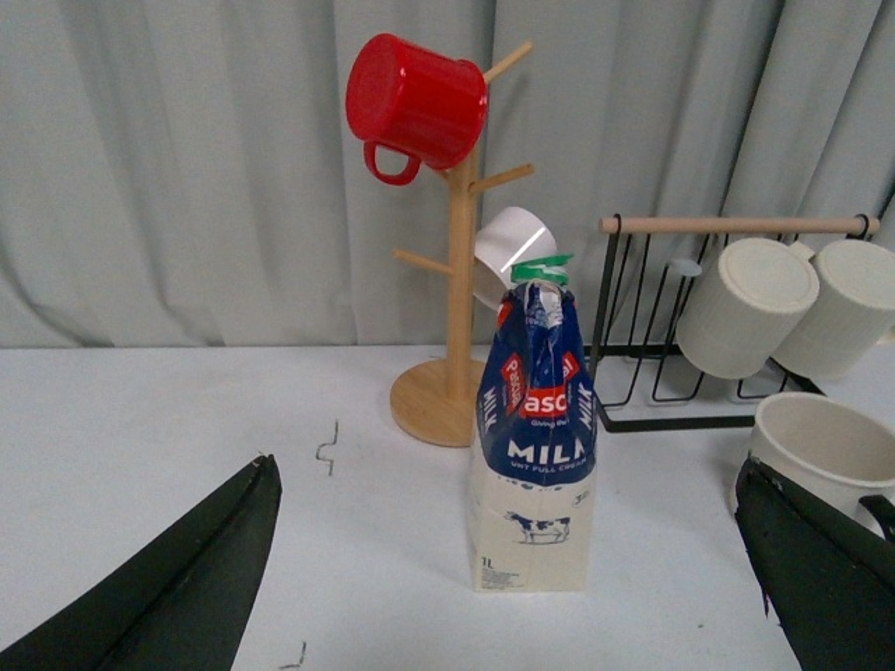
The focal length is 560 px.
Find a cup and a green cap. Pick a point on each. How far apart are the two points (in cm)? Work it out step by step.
Cup: pixel (414, 101), depth: about 33.9 cm
Green cap: pixel (548, 269), depth: about 29.3 cm
Difference in the image plane: about 13.1 cm
Depth difference = 33.9 - 29.3 = 4.6 cm
Distance = sqrt(difference in the image plane^2 + depth difference^2) = sqrt(13.1^2 + 4.6^2) = 13.9 cm
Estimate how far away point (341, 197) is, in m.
0.515
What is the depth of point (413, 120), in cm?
34.7
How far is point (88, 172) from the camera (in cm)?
47.8
